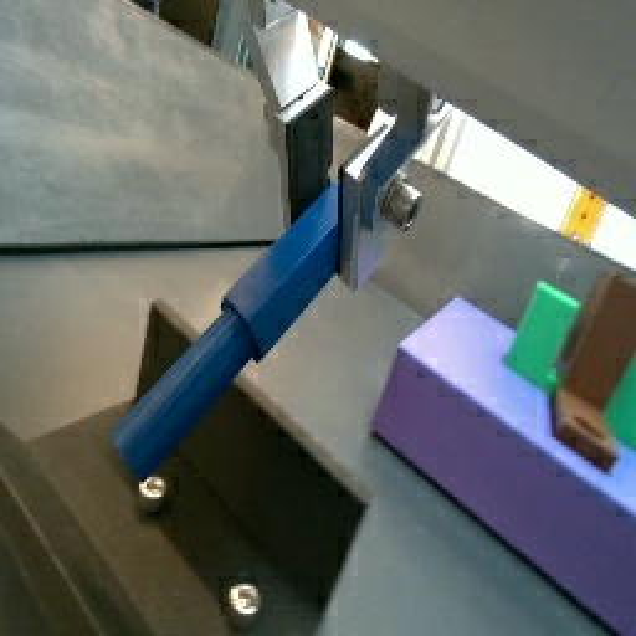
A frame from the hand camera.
1. camera distance: point (x=222, y=262) less than point (x=299, y=368)? Answer yes or no.
No.
2. I'm trying to figure out if point (x=339, y=478) or point (x=286, y=354) is closer to the camera. Which?
Point (x=339, y=478).
3. camera-to-point (x=388, y=269) minus camera-to-point (x=530, y=321)?
~25.4 centimetres.
